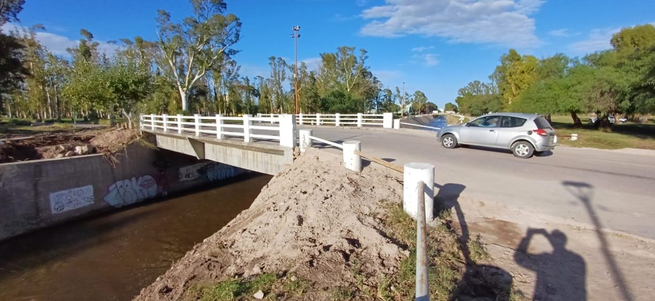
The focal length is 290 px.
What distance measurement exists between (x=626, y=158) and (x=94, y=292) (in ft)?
52.2

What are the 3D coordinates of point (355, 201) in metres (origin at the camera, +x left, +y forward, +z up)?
(-0.52, 5.39, -0.93)

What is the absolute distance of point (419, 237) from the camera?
2.66 m

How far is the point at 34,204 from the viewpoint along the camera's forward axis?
40.2ft

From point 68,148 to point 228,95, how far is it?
42.0m

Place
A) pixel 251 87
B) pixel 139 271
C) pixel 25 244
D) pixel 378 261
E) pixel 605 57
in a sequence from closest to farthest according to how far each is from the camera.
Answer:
pixel 378 261, pixel 139 271, pixel 25 244, pixel 605 57, pixel 251 87

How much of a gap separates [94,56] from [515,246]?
3037 centimetres

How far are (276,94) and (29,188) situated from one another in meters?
46.0

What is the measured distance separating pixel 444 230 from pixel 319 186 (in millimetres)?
2693

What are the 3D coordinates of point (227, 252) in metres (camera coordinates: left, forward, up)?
(1.67, 4.94, -1.71)

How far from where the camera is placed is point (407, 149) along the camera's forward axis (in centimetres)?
1074

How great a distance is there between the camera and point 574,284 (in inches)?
130

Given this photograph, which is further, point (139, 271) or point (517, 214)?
point (139, 271)

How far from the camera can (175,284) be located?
4.25m

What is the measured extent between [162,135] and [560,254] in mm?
17890

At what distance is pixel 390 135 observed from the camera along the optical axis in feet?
51.4

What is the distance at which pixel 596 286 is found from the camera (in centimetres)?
325

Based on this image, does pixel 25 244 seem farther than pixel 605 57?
No

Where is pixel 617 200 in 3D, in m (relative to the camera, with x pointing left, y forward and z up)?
(-5.34, 5.43, -0.92)

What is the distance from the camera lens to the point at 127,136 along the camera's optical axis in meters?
16.7

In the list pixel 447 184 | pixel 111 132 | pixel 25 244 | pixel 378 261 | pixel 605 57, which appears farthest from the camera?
pixel 605 57

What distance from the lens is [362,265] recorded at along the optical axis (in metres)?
3.73

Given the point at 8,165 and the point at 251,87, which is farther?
the point at 251,87
